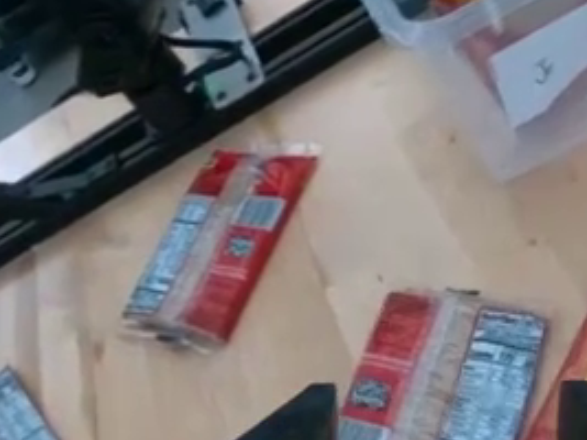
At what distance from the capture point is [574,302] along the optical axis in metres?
0.387

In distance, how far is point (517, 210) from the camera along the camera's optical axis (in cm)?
44.2

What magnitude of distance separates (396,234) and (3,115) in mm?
2461

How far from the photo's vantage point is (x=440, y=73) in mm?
370

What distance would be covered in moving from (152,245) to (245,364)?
0.160 m

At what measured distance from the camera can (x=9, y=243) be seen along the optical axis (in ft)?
2.166

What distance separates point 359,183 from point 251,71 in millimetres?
163

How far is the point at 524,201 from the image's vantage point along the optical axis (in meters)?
0.443

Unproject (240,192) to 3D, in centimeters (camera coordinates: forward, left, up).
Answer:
(55.9, 3.9, 2.0)

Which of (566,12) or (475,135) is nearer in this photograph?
(566,12)

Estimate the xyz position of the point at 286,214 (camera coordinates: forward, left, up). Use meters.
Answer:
(0.531, 0.003, 0.003)

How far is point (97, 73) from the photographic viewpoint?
0.572 meters

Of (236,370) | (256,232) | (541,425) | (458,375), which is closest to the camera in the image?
(541,425)

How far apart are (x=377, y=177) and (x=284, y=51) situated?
0.598 feet

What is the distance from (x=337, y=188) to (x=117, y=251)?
0.199 meters

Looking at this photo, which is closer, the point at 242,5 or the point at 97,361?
the point at 97,361

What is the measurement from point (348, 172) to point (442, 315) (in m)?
0.160

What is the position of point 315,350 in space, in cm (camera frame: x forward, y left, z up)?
(45.4, -1.5, -8.4)

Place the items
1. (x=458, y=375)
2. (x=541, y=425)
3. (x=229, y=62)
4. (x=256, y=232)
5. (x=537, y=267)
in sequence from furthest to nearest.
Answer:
(x=229, y=62)
(x=256, y=232)
(x=537, y=267)
(x=458, y=375)
(x=541, y=425)

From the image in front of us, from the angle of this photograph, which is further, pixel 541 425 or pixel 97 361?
pixel 97 361

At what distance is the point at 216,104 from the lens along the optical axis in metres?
0.621

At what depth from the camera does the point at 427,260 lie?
45.3cm

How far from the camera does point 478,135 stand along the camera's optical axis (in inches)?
16.30
